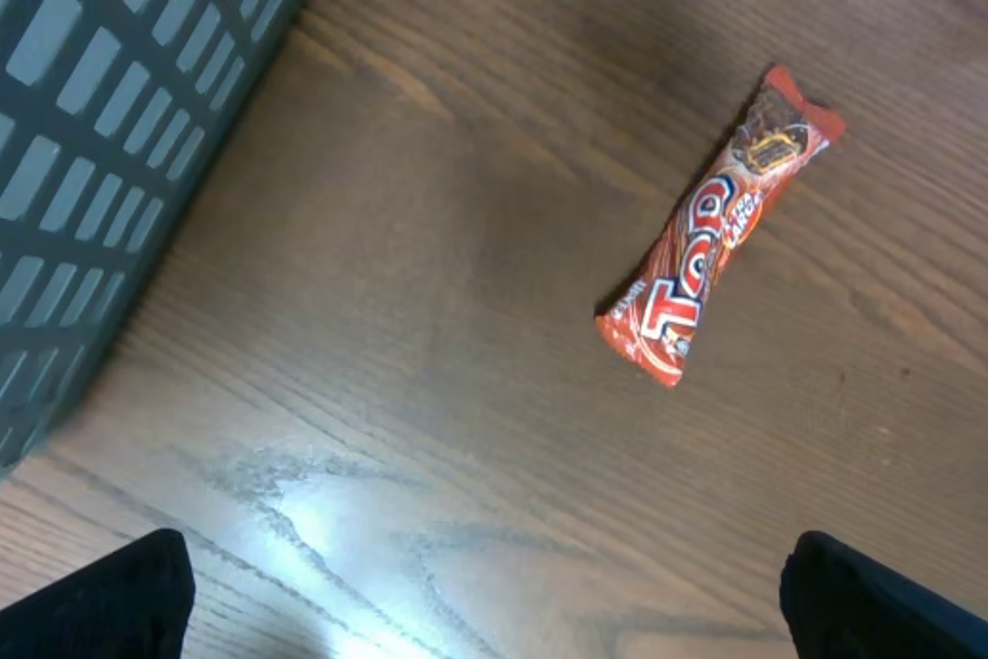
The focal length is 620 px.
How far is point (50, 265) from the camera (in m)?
0.22
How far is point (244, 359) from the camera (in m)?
0.33
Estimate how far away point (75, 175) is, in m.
0.20
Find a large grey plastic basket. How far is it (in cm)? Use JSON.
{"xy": [52, 104], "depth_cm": 17.6}
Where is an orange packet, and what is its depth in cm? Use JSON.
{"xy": [789, 127], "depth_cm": 33.3}
